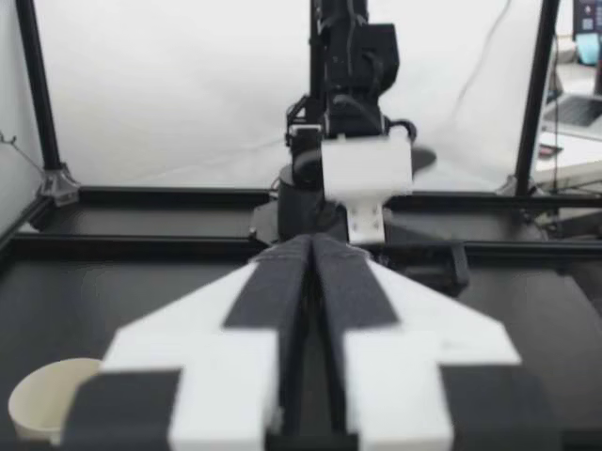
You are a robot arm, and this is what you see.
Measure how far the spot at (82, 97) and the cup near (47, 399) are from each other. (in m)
0.476 m
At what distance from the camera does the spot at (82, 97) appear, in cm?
78.6 cm
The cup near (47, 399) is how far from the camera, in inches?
16.9 in
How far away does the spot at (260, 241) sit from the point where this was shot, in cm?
65.1 cm
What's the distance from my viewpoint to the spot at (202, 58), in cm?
80.2 cm
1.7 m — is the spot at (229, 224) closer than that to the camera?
yes
